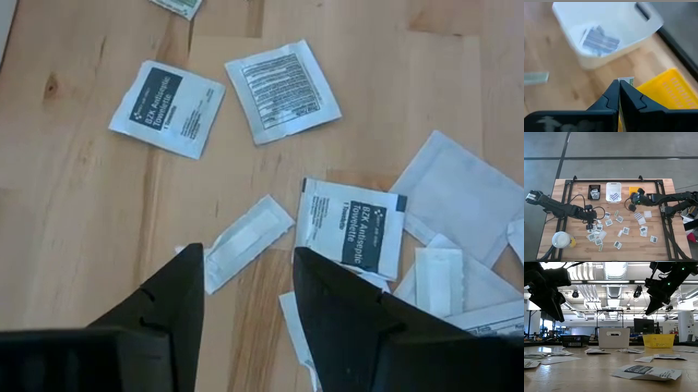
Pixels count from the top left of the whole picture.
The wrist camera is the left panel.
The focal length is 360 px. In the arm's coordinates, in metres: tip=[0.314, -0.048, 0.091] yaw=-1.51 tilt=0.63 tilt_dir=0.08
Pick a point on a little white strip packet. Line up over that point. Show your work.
Little white strip packet: at (243, 240)
Where the gripper would land: (242, 277)
Offset right in the picture ≈ 0.000 m
Offset up in the picture ≈ 0.020 m
Picture right, in the arm's axes = (cos(yaw), sin(yaw)) = (cos(-1.51), sin(-1.51)) = (0.061, -0.998)
Picture up, in the arm's axes = (-sin(yaw), cos(yaw)) = (0.998, 0.061)
Move = offset right * picture right + offset up * picture up = 0.000 * (0.061, -0.998) + 0.020 * (0.998, 0.061) = (0.020, 0.001) m
Target = tip + move = (0.314, -0.048) + (0.020, 0.001) = (0.334, -0.047) m
Length of the move = sqrt(0.020^2 + 0.001^2) = 0.02002 m
Lined up before the move (within 0.02 m)? 0.02002 >= 0.02, so no
